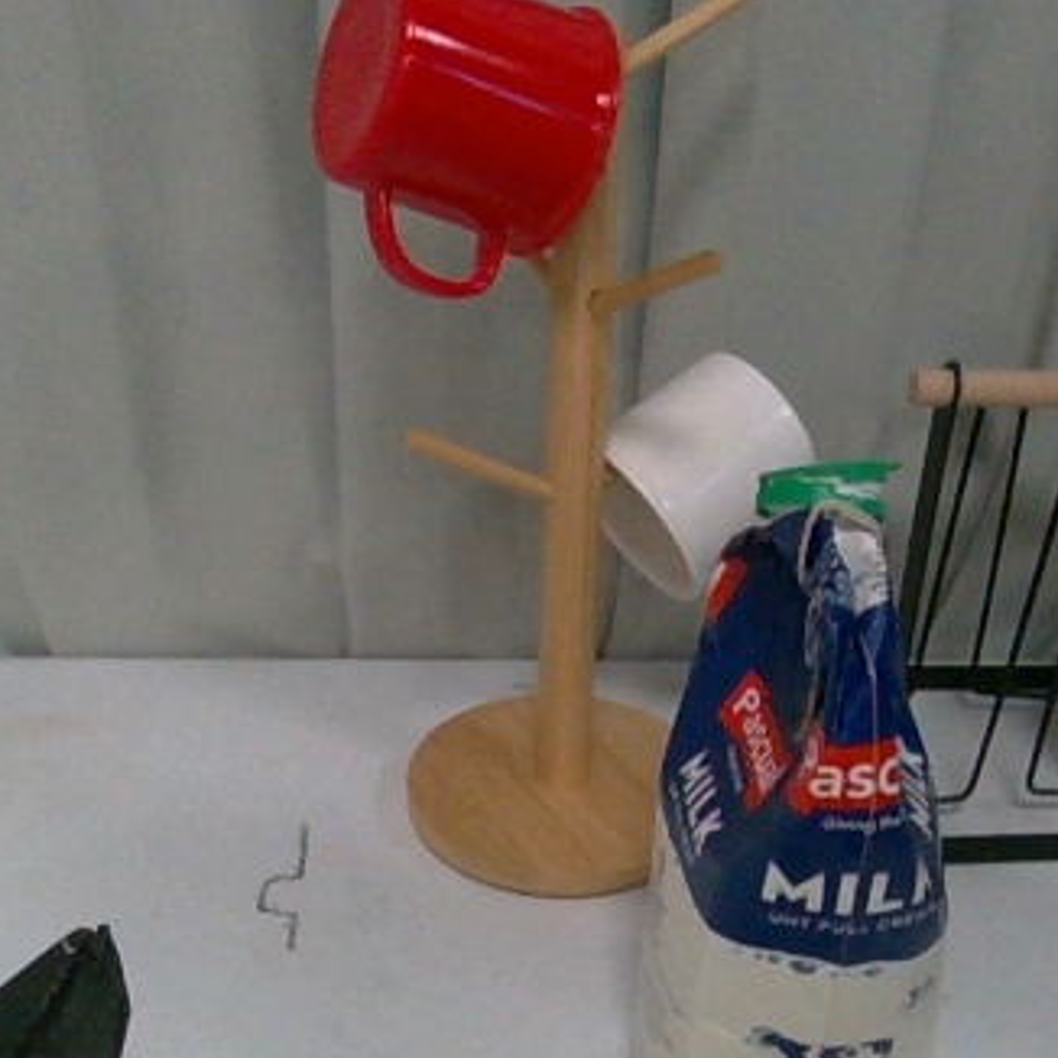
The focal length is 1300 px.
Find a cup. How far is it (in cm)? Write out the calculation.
Pixel: (465, 105)
Edge pixels: (316, 88), (594, 177)
Size in pixels = √((594 - 316)² + (177 - 88)²) = 292 px
True size ≈ 8.8 cm
Distance = focal length · true size / size in pixels = 1300 · 8.8 / 292 = 39.2 cm
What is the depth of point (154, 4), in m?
0.454
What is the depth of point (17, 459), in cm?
54.7
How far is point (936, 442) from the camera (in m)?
0.489
